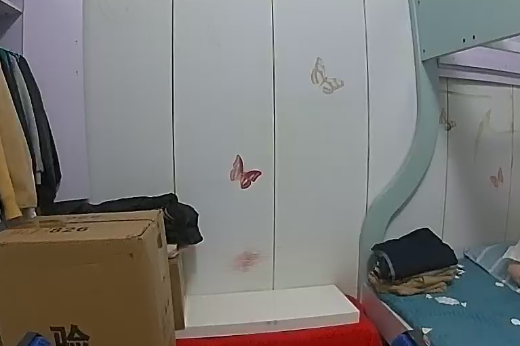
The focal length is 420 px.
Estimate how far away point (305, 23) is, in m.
1.57
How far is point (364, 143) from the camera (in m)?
1.68
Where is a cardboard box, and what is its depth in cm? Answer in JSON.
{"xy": [85, 283], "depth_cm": 96.0}
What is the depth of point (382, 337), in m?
1.52
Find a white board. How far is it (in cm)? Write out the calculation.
Location: (224, 118)
Endpoints: (174, 120), (273, 118)
Span in the image = √((273 − 174)² + (120 − 118)²) = 99 px
Physical span ≈ 39.5 cm
Depth = focal length × physical span ÷ span in the image = 420 × 39.5 ÷ 99 = 167.6 cm
